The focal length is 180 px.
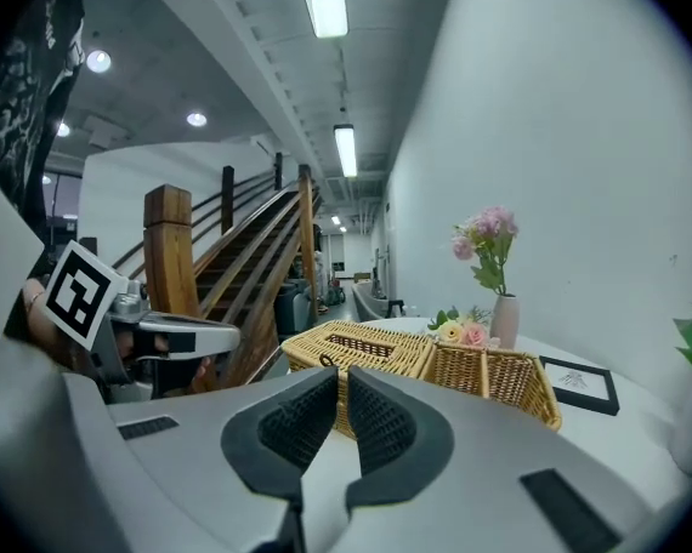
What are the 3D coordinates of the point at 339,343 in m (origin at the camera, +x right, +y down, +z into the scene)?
(-0.010, 0.102, 0.269)

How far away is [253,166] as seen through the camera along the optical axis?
3.543 meters

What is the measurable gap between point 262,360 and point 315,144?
283.9 cm

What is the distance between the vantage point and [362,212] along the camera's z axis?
434.5cm

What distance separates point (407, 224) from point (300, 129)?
1734 mm

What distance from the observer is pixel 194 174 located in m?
2.070

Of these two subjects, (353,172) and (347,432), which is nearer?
(347,432)

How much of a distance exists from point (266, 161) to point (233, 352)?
15.729 feet

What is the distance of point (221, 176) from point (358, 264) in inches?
149.02

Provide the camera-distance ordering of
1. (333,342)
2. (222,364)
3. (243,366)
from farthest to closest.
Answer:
(243,366), (222,364), (333,342)

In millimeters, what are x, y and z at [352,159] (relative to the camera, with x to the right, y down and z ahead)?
(93, -1568, 2228)

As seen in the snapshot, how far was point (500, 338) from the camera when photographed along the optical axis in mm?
283

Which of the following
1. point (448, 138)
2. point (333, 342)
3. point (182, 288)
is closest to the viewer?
point (333, 342)

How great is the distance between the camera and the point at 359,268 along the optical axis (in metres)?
5.060

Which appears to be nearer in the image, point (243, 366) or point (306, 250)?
point (243, 366)

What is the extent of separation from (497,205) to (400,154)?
1829 mm

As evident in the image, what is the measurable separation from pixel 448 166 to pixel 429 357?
1.073 m

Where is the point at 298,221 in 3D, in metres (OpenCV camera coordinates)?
(-0.689, -0.797, 2.548)

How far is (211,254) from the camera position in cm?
84.9

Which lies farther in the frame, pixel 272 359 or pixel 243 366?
pixel 272 359

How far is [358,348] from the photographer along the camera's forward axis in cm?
25.3

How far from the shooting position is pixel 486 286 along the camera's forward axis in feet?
1.043

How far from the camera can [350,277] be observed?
5044 millimetres
